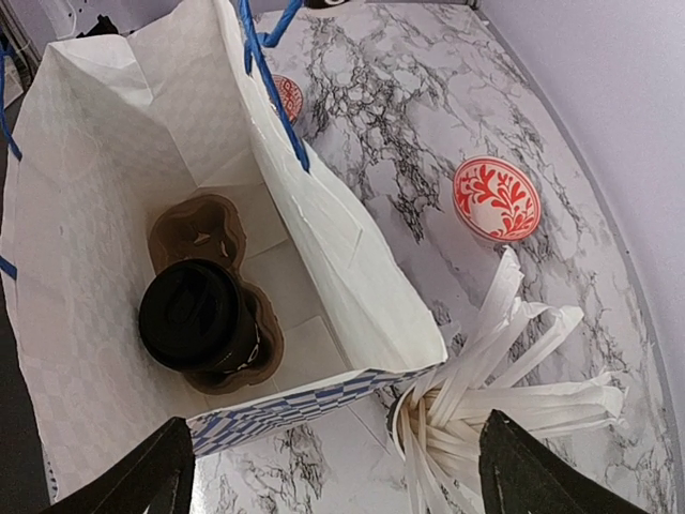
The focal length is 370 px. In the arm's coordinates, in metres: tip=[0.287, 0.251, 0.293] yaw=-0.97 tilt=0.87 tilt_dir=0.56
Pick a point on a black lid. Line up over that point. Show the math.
Black lid: pixel (191, 302)
Where the gripper would land: (321, 418)
Gap right in the picture ≈ -0.097 m
Gap up in the picture ≈ 0.081 m
Picture right, in the arm's axes = (cos(yaw), sin(yaw)) = (cos(-0.97), sin(-0.97)) = (0.565, -0.825)
Picture up, in the arm's axes = (-sin(yaw), cos(yaw)) = (0.825, 0.565)
Move = gap right × picture right + gap up × picture up = -0.097 × (0.565, -0.825) + 0.081 × (0.825, 0.565) = (0.012, 0.126) m
Target = tip + move = (0.287, 0.251) + (0.012, 0.126) = (0.299, 0.377) m
Distance to move = √(0.012² + 0.126²) = 0.127 m
Lined up before moving (within 0.02 m)? 0.127 ≥ 0.02, so no
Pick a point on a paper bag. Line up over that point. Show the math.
Paper bag: pixel (141, 122)
Where the gripper would land: (321, 418)
Gap right in the picture ≈ -0.153 m
Gap up in the picture ≈ 0.216 m
Picture right, in the arm's axes = (cos(yaw), sin(yaw)) = (cos(-0.97), sin(-0.97)) = (0.565, -0.825)
Picture up, in the arm's axes = (-sin(yaw), cos(yaw)) = (0.825, 0.565)
Move = gap right × picture right + gap up × picture up = -0.153 × (0.565, -0.825) + 0.216 × (0.825, 0.565) = (0.092, 0.248) m
Target = tip + move = (0.287, 0.251) + (0.092, 0.248) = (0.379, 0.499) m
Distance to move = √(0.092² + 0.248²) = 0.265 m
Lined up before moving (within 0.02 m)? 0.265 ≥ 0.02, so no
